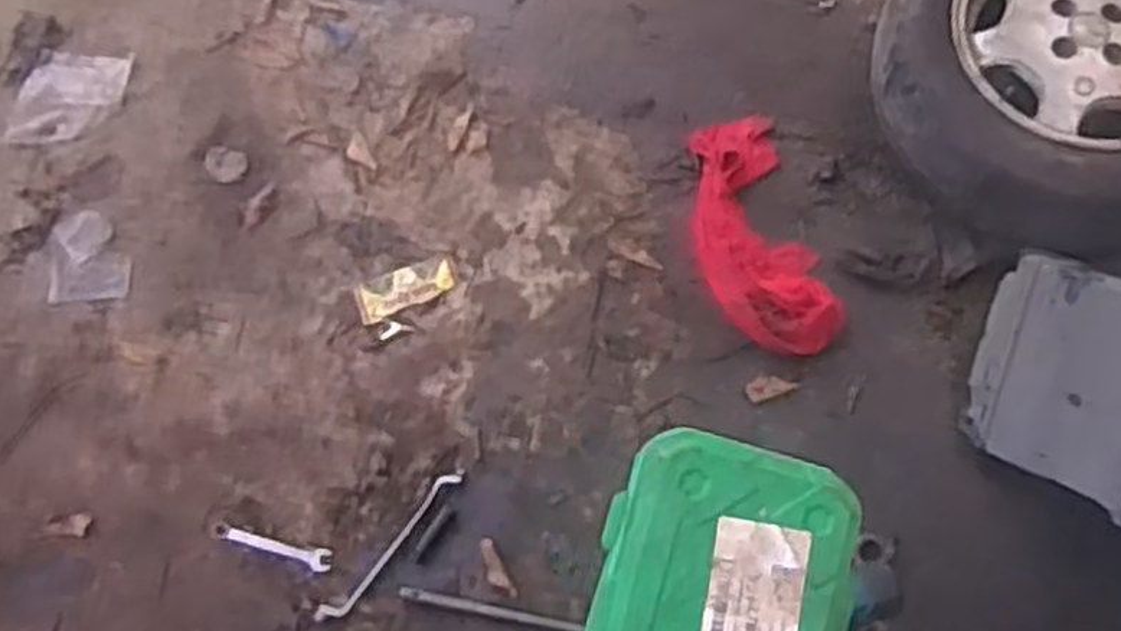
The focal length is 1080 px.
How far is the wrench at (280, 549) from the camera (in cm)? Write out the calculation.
Edge pixels: (218, 534), (331, 564)
Physical span across the line of sight ≈ 15.2 cm
Apparent span = sqrt((331 - 218)^2 + (564 - 534)^2) = 117 px
Depth = focal length * physical span / apparent span = 1080 * 15.2 / 117 = 140.3 cm
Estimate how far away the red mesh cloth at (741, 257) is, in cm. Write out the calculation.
Edge pixels: (708, 126), (800, 359)
Physical span across the line of sight ≈ 36.6 cm
Apparent span = sqrt((800 - 708)^2 + (359 - 126)^2) = 251 px
Depth = focal length * physical span / apparent span = 1080 * 36.6 / 251 = 157.5 cm
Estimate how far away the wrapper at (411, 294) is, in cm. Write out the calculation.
Edge pixels: (358, 309), (455, 271)
Physical span across the line of sight ≈ 15.0 cm
Apparent span = sqrt((455 - 358)^2 + (309 - 271)^2) = 104 px
Depth = focal length * physical span / apparent span = 1080 * 15.0 / 104 = 155.8 cm
